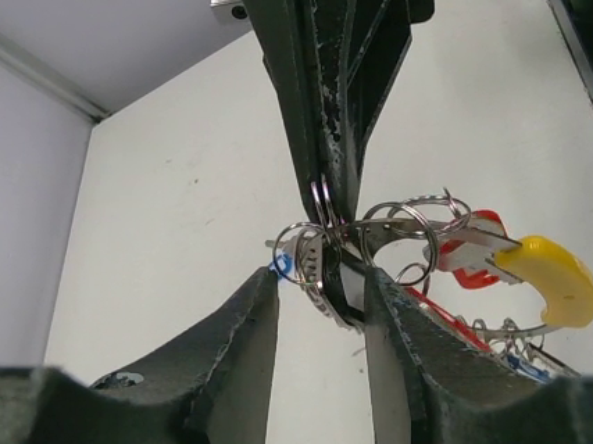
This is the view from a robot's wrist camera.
Should a stitched panorama frame go on the left or right edge to reveal more space on the side of the gripper opposite the yellow tag @ (560, 278)?
Answer:
left
On which side of the red tag @ (478, 279), left or right as the camera sees it, should a brace go so it doesn't tip when the gripper pushes it sideways?
Answer:
right
In a 180-degree rotated copy of this photo, is the gripper to the right of the red tag @ (478, 279)?
Answer:
yes
